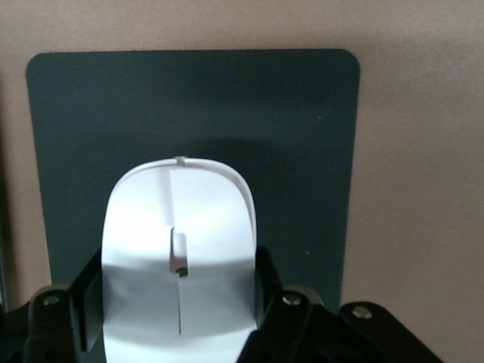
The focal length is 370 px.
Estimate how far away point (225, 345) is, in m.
0.130
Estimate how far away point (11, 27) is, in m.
0.179
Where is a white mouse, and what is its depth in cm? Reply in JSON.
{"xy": [180, 228], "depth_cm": 12.6}
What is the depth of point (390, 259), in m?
0.203
